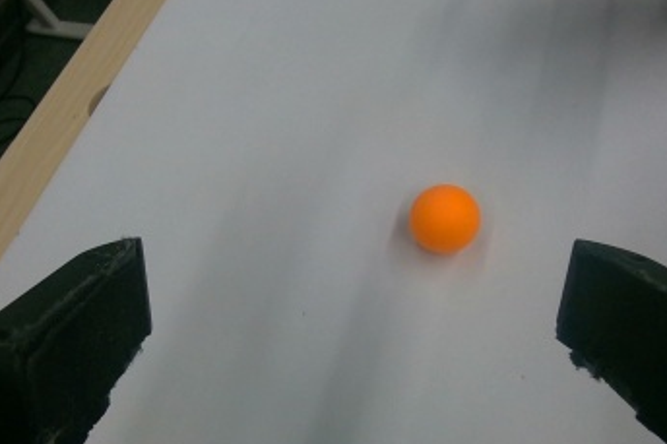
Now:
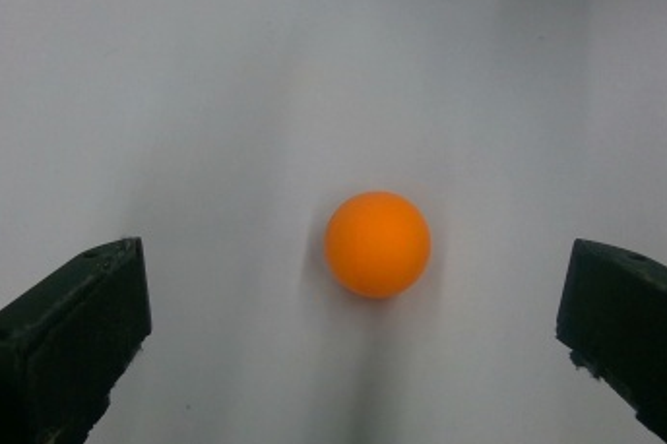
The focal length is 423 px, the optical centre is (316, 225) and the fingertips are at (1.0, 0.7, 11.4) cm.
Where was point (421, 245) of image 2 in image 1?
[473, 220]
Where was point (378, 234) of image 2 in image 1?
[445, 210]
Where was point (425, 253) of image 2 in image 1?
[476, 226]
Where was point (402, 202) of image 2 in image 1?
[462, 192]
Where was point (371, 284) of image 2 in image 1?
[437, 239]
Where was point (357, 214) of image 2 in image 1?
[432, 197]
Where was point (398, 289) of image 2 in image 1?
[454, 248]
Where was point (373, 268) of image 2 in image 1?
[439, 228]
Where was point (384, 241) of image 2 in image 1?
[448, 214]
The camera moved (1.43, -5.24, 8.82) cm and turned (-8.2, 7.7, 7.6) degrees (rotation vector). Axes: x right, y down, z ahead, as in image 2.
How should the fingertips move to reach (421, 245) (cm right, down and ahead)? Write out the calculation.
In image 1: (473, 220)
Lens distortion: small
With the camera's turn undone = (473, 220) rotated by (8.2, -7.7, -7.6) degrees = (407, 144)
Parallax in y = 144 - 245 = -101 px
Pixels from centre = 144 - 225 = -81 px
Depth = (focal length * move down - pixels from centre * move ahead) / parallax = (423 * (-5.24) - (-81) * 8.82) / (-101) = (-2216.52 - (-714.42)) / (-101) = -1502.1 / (-101) = 14.9 cm
Right of the camera = (x - centre x) * depth / focal length = (421 - 316) * 14.9 / 423 = 3.7 cm
Down from the camera = (y - centre y) * depth / focal length = (245 - 225) * 14.9 / 423 = 0.7 cm
Offset = (right, down, depth) - fingertips = (3.7, 0.7, 14.9) - (1.0, 0.7, 11.4) = (2.7, 0.0, 3.5) cm
Between the fingers? no
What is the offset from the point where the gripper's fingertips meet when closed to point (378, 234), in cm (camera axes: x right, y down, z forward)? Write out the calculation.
In image 1: (445, 210)
Lens distortion: small
With the camera's turn undone = (445, 210) rotated by (8.2, -7.7, -7.6) degrees = (380, 137)
Parallax in y = 137 - 234 = -97 px
Pixels from centre = 137 - 225 = -88 px
Depth = (focal length * move down - pixels from centre * move ahead) / parallax = (423 * (-5.24) - (-88) * 8.82) / (-97) = (-2216.52 - (-776.16)) / (-97) = -1440.36 / (-97) = 14.8 cm
Right of the camera = (x - centre x) * depth / focal length = (378 - 316) * 14.8 / 423 = 2.2 cm
Down from the camera = (y - centre y) * depth / focal length = (234 - 225) * 14.8 / 423 = 0.3 cm
Offset = (right, down, depth) - fingertips = (2.2, 0.3, 14.8) - (1.0, 0.7, 11.4) = (1.2, -0.4, 3.4) cm
Between the fingers? no
